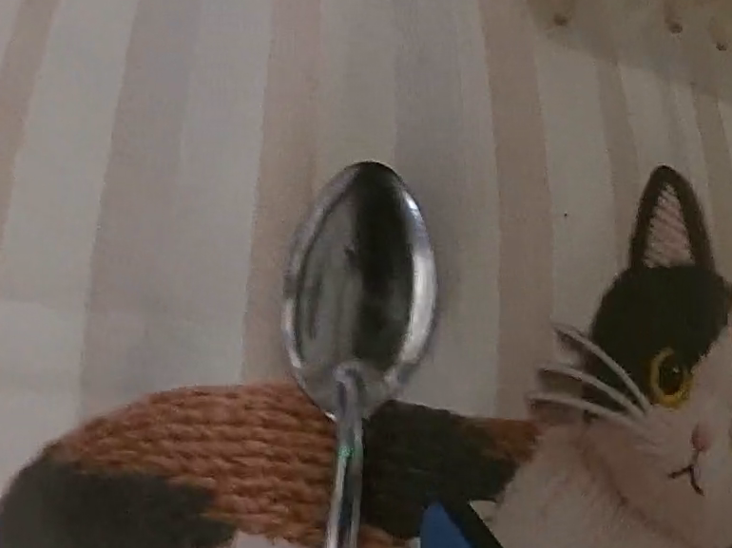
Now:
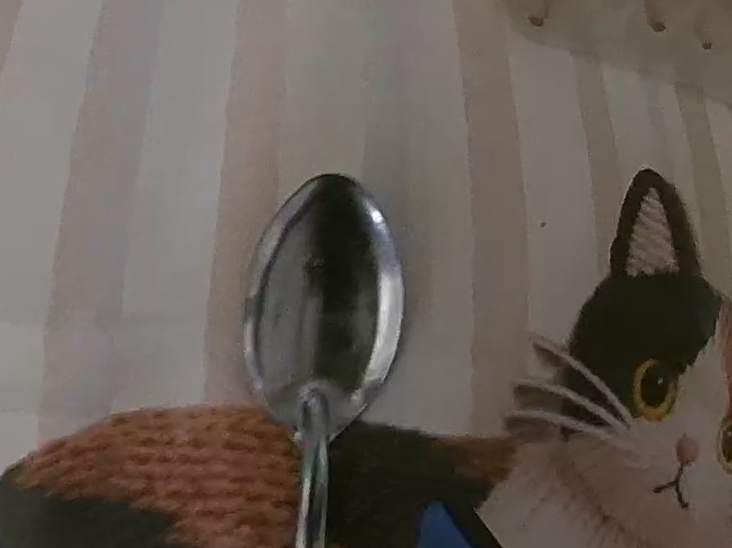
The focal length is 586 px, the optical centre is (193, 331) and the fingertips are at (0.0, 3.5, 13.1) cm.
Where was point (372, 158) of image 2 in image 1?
[402, 149]
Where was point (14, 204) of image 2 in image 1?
[53, 189]
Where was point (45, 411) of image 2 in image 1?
[84, 390]
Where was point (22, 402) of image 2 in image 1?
[61, 381]
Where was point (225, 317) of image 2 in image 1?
[265, 298]
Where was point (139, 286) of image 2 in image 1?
[178, 269]
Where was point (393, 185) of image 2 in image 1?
[422, 176]
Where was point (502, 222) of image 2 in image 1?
[526, 213]
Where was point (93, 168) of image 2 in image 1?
[132, 155]
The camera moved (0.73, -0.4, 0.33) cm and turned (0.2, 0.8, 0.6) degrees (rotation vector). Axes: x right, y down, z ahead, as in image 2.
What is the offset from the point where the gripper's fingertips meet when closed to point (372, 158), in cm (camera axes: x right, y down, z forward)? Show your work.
Match in image 1: (402, 149)
Lens distortion: too large to triangulate
Depth by eye ≈ 13.9 cm
Right of the camera ≈ 4.5 cm
Down from the camera ≈ -4.4 cm
Offset = (right, down, depth) − fingertips = (4.5, -4.4, 13.9) − (0.0, 3.5, 13.1) = (4.5, -7.9, 0.8) cm
Would the fingertips close on that exact spot? no
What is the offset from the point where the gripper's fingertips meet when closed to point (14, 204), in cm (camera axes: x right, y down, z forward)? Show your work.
Match in image 1: (53, 189)
Lens distortion: too large to triangulate
Depth by eye ≈ 14.8 cm
Right of the camera ≈ -4.8 cm
Down from the camera ≈ -3.4 cm
Offset = (right, down, depth) − fingertips = (-4.8, -3.4, 14.8) − (0.0, 3.5, 13.1) = (-4.8, -6.9, 1.7) cm
Would the fingertips close on that exact spot? no
